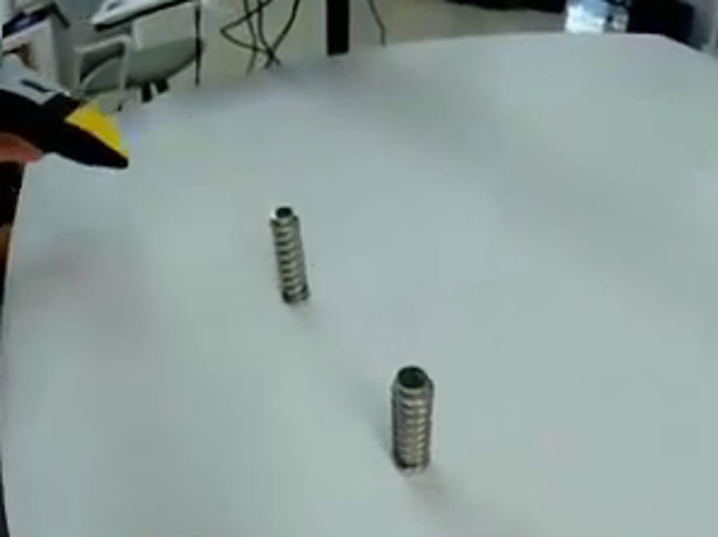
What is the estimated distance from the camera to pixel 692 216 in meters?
0.355

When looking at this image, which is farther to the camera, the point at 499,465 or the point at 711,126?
the point at 711,126

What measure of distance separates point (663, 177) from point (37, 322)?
51.7 centimetres

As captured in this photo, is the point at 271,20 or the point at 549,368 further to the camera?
the point at 271,20

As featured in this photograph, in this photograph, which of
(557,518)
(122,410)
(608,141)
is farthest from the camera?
(608,141)

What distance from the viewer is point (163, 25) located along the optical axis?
8.024ft

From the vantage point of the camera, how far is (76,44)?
1.805 meters

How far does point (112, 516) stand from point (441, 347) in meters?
0.185

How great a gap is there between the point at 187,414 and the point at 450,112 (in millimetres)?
390

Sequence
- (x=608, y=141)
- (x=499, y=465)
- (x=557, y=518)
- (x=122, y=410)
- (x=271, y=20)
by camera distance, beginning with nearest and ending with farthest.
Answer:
(x=557, y=518), (x=499, y=465), (x=122, y=410), (x=608, y=141), (x=271, y=20)

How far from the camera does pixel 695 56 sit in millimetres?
825

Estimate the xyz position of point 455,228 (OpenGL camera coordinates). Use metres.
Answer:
(0.065, 0.028, -0.342)

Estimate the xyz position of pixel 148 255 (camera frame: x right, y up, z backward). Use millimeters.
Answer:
(-148, 13, -339)

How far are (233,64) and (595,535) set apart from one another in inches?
117.07

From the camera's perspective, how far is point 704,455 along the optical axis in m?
0.195

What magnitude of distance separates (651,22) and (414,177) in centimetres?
488.6

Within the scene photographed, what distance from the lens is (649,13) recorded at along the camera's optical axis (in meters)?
3.820

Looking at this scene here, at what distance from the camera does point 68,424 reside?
234mm

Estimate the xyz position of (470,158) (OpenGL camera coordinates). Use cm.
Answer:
(9.1, 9.5, -42.2)

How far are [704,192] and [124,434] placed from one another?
484mm

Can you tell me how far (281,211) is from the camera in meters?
0.266

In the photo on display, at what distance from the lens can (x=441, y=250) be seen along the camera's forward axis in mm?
323

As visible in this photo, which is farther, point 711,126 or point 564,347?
point 711,126
